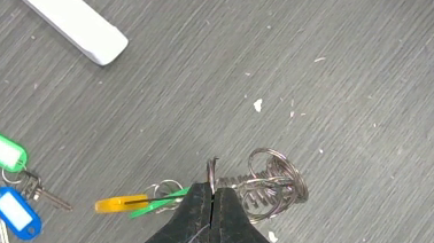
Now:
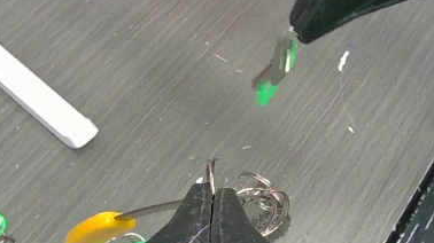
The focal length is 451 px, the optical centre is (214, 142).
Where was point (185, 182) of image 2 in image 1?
[238, 107]
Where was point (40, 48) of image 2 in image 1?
out of view
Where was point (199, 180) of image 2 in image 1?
[257, 103]
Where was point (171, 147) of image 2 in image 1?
[222, 60]
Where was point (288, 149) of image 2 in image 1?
[375, 62]
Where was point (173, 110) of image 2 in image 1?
[225, 10]
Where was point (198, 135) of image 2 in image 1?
[256, 44]
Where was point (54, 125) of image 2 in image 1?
[74, 35]
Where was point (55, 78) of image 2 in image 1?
out of view
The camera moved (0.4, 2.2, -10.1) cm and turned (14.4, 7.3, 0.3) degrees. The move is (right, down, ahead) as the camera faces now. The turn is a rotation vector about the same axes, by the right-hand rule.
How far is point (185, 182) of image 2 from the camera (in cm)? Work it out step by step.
In image 1: (238, 107)
Lens distortion: small
Corrected for the turn = (238, 107) rotated by (-14.4, -7.3, -0.3) degrees = (180, 221)
Shift in y = 221 - 182 = 39 px
Pixels from centre = 221 - 142 = 79 px
Depth = (focal length * move down - pixels from centre * move ahead) / shift = (451 * 2.2 - 79 * (-10.1)) / 39 = (992.2 - (-797.9)) / 39 = 1790.1 / 39 = 45.9 cm
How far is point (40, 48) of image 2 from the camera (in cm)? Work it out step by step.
In image 1: out of view, so can't triangulate
Estimated depth ≈ 50.2 cm
